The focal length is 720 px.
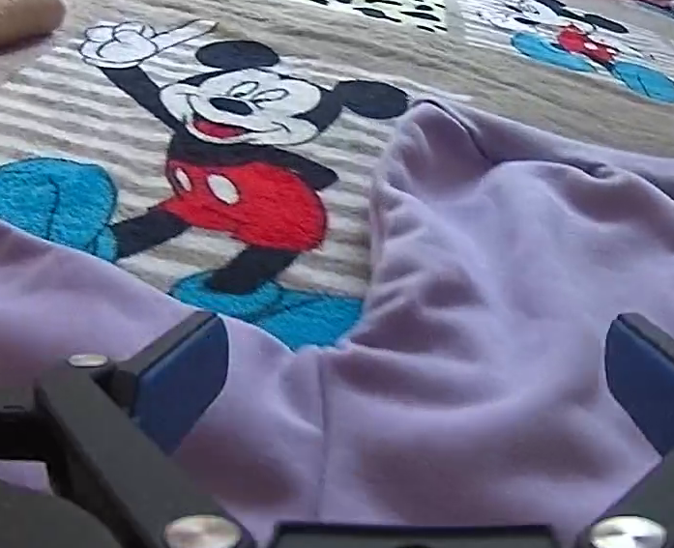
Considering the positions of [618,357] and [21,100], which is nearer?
[618,357]

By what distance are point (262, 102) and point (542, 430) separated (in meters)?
0.297

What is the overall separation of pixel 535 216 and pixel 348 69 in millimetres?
229

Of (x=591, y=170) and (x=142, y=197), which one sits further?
(x=591, y=170)

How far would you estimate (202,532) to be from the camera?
6.7cm

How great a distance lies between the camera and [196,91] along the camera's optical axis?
1.476ft

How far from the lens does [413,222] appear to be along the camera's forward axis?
0.306 meters

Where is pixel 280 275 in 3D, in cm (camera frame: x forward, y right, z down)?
(30.7, -2.4, 0.1)

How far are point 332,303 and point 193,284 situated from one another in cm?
5.7

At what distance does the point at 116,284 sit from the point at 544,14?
0.759 m

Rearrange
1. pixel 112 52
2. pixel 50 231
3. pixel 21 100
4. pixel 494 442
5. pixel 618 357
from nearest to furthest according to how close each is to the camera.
pixel 618 357 → pixel 494 442 → pixel 50 231 → pixel 21 100 → pixel 112 52

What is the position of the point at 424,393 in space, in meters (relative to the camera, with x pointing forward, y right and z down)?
(0.237, 0.028, 0.040)

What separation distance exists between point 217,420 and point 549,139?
30.6 centimetres

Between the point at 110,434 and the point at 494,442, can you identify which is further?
the point at 494,442

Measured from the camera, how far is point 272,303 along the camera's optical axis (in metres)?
0.292

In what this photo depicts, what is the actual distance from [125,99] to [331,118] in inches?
5.12

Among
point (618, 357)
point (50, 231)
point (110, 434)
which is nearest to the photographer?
point (110, 434)

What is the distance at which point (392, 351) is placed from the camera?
0.817ft

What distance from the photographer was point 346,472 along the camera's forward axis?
0.212m

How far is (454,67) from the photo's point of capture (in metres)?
0.570

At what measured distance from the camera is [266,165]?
385 millimetres

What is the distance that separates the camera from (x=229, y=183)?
1.185 ft

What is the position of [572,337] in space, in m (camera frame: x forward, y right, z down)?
(0.270, 0.091, 0.026)
